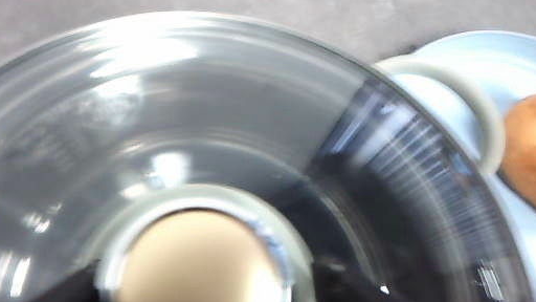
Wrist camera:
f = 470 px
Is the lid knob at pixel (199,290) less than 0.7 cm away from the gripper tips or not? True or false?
false
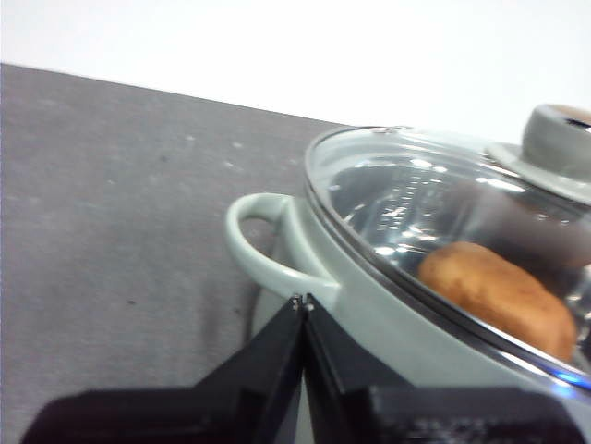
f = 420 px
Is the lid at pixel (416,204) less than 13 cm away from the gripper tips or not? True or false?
false
